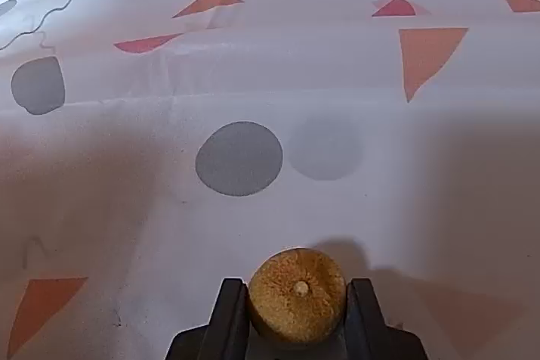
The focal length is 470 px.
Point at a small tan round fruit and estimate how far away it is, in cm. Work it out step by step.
Location: (298, 290)
Opposite edges: (296, 249), (296, 345)
Size in pixels = 345 - 249 = 96 px
True size: about 2.4 cm
Distance = focal length * true size / size in pixels = 470 * 2.4 / 96 = 11.8 cm
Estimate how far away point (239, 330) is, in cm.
10.0
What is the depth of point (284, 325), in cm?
10.8
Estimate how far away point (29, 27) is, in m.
0.234
